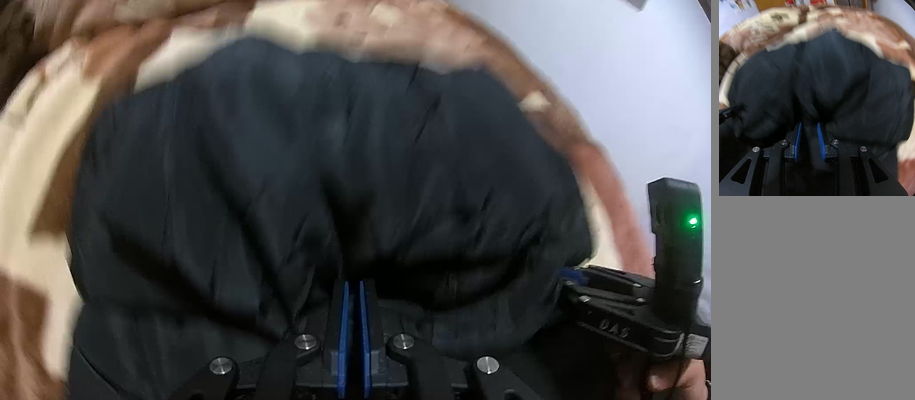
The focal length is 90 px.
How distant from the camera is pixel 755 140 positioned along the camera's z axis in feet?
0.362

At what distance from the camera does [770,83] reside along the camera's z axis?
15.3cm

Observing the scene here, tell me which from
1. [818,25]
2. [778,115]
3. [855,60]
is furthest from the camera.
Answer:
[818,25]

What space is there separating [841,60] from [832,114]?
95 mm

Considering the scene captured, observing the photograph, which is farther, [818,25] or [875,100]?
[818,25]

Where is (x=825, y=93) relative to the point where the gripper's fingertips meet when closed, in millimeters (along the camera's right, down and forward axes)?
(22, -47, 6)

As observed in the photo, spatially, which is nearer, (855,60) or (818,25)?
(855,60)

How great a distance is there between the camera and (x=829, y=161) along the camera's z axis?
63 millimetres

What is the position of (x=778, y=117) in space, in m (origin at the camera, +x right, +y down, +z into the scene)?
(-0.056, 0.029, 0.126)

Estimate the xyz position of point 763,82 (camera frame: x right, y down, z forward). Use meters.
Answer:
(-0.104, -0.032, 0.158)

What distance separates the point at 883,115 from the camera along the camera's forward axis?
9.7 cm

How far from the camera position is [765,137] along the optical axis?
0.112m

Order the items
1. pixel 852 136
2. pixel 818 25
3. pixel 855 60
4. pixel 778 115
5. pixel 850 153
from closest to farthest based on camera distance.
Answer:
pixel 850 153
pixel 852 136
pixel 778 115
pixel 855 60
pixel 818 25

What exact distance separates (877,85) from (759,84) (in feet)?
0.691

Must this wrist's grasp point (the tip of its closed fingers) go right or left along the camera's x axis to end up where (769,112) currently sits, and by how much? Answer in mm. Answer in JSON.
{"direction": "left", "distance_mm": 64}

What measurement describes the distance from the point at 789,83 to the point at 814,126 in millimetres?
82

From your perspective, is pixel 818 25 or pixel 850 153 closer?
pixel 850 153

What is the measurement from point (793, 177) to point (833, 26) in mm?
553

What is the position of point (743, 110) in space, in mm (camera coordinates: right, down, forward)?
(-141, 24, 136)

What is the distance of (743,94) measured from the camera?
155 millimetres

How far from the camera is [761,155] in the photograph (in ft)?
0.173

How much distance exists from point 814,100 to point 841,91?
0.042 meters

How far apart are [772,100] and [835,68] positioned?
0.117m

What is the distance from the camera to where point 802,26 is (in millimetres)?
451

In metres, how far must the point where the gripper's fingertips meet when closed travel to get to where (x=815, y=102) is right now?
0.036

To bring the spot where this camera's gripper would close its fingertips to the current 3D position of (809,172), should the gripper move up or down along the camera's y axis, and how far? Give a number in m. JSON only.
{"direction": "down", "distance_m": 0.043}

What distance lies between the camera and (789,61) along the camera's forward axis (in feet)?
0.551
